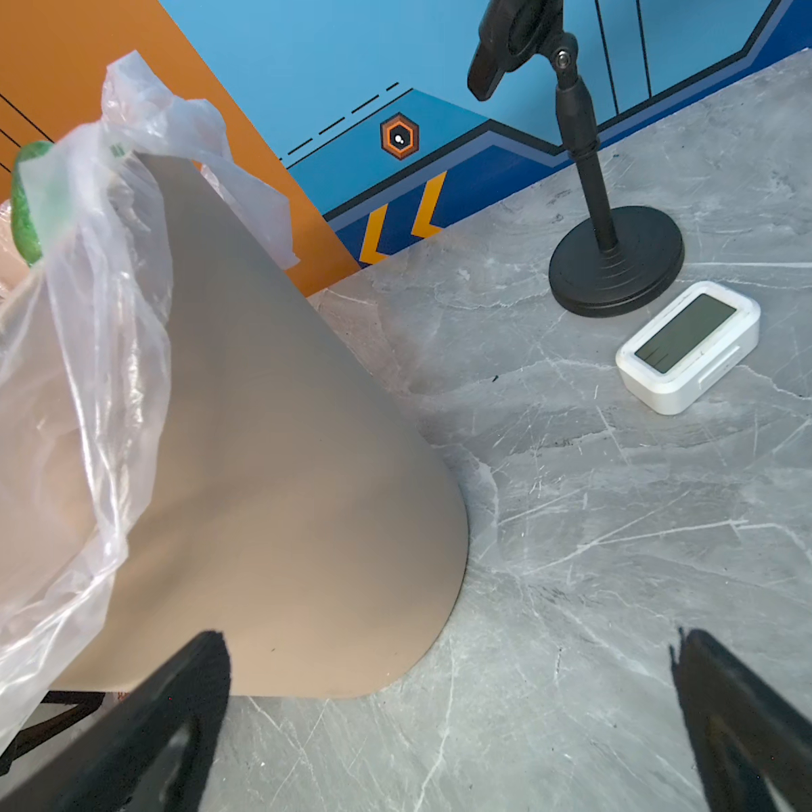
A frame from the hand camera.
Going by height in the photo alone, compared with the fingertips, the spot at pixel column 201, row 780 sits lower.
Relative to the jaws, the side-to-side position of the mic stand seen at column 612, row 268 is 14.3 cm right.
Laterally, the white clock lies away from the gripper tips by 16.4 cm right.
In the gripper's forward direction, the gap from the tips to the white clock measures 22.7 cm.
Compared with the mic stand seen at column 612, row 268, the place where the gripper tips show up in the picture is lower.
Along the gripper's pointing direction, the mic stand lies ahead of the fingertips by 32.8 cm.
